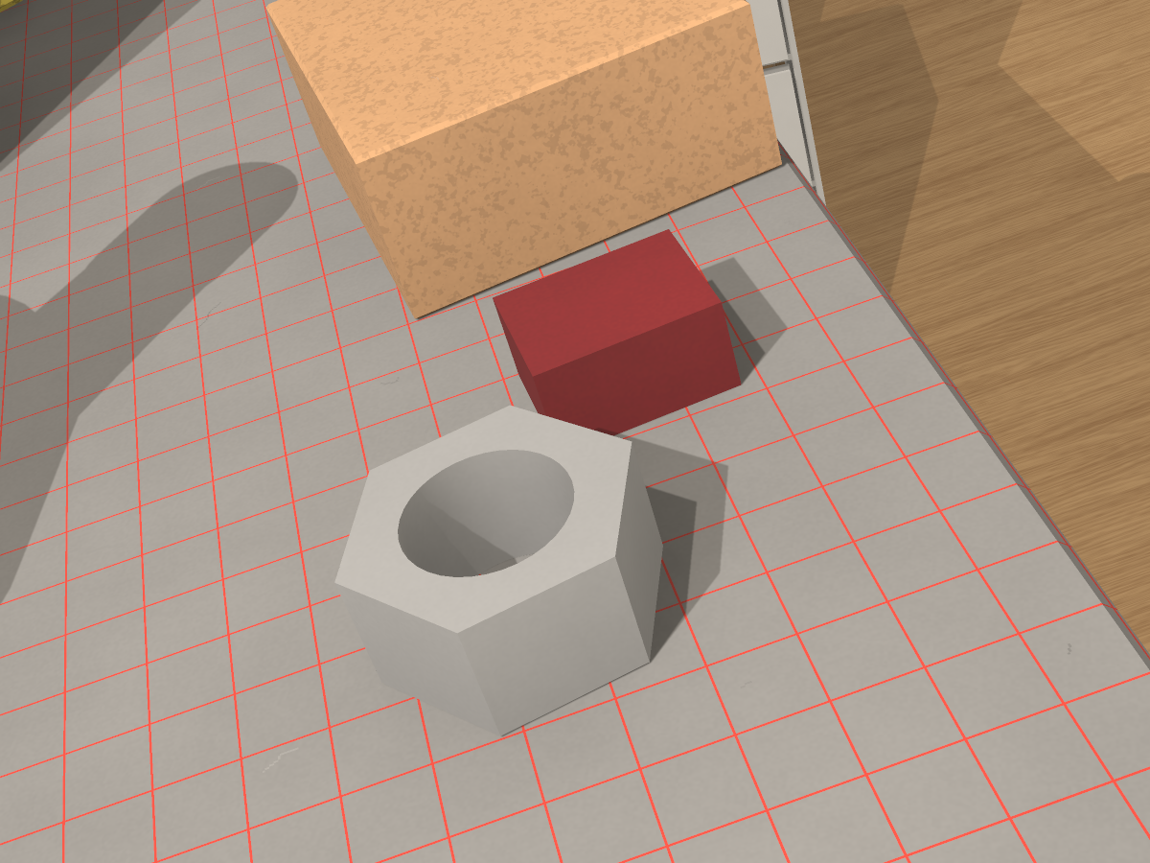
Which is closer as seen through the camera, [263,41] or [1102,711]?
[1102,711]

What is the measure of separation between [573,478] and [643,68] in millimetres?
94

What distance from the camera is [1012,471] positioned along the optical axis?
0.244 m

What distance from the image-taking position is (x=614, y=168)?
0.306 metres

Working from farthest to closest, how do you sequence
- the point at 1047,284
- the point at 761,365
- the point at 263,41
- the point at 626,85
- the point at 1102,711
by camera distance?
the point at 1047,284 → the point at 263,41 → the point at 626,85 → the point at 761,365 → the point at 1102,711

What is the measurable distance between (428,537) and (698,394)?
0.173 ft

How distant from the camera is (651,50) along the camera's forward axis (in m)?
0.296

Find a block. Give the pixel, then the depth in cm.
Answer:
[620,338], 26.2 cm

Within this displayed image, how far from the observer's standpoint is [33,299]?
35.0 cm

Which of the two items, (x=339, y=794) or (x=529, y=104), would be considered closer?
(x=339, y=794)

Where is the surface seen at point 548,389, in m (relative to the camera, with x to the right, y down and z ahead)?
(-0.004, -0.006, 0.262)

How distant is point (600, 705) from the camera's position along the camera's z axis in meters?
0.229

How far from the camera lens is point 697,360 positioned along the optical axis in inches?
10.52

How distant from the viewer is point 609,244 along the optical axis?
0.313 metres

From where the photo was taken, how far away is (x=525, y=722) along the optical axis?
0.750 feet

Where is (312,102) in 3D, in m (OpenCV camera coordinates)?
(-0.050, -0.063, 0.330)

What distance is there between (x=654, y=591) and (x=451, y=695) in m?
0.032

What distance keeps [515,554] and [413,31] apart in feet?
0.379
